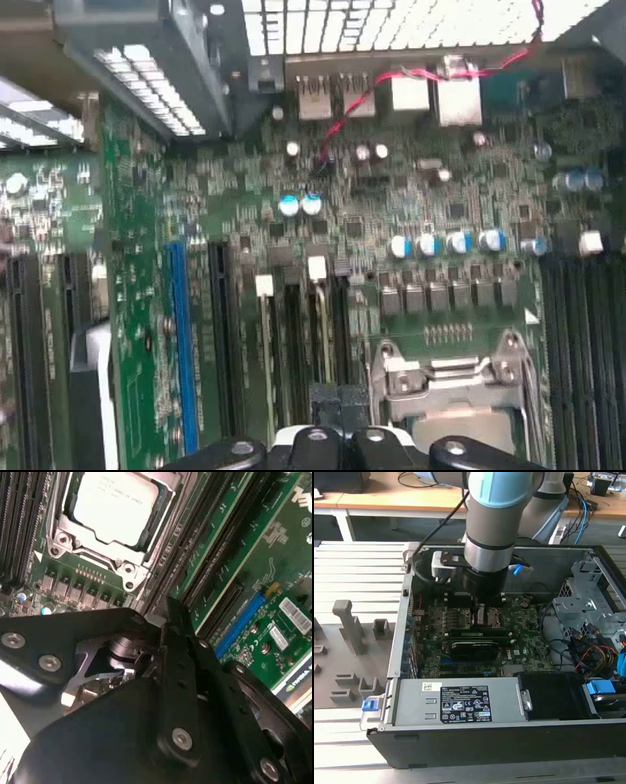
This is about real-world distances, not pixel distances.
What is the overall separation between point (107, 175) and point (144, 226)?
0.105ft

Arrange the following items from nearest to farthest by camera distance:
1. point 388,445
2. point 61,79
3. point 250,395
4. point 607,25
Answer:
point 388,445, point 61,79, point 607,25, point 250,395

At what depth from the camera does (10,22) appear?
4.11 inches

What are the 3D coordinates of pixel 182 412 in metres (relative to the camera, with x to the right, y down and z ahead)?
(-0.052, 0.071, 0.181)

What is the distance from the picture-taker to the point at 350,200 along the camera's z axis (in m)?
0.199

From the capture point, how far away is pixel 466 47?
17.5cm

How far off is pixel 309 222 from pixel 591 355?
140 millimetres

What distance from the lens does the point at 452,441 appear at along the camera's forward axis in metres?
0.099

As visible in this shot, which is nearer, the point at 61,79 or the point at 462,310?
the point at 61,79

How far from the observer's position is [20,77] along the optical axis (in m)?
0.135

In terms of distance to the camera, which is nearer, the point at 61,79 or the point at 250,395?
the point at 61,79

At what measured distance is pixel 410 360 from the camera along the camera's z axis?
0.196 metres

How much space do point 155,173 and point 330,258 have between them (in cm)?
7.9

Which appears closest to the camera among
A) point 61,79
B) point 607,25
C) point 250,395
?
point 61,79

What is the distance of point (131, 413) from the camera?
0.425 feet

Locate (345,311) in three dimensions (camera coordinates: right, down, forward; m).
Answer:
(0.014, 0.033, 0.197)

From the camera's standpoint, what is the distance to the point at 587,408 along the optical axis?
0.203 m

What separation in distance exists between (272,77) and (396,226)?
0.082 metres

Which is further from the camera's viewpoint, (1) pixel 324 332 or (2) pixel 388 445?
(1) pixel 324 332

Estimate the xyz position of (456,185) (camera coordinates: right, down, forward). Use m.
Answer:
(0.064, -0.022, 0.202)

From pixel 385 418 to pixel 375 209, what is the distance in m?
0.091

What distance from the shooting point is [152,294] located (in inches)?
6.23

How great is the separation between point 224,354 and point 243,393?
0.019m
